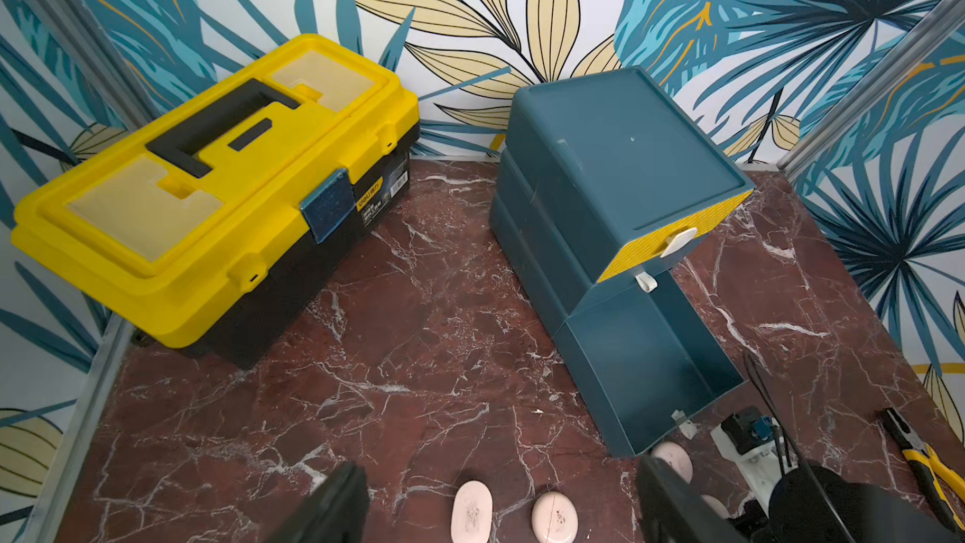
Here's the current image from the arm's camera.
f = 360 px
* **the yellow toolbox near (213, 197) left or right of hand:** Left.
* **hand move to the teal drawer chest near (613, 175):** Right: 110 millimetres, up: 10 millimetres and forward: 284 millimetres.
* **forward distance from the fingertips along the gripper's axis to the yellow toolbox near (213, 197):** 243 millimetres.
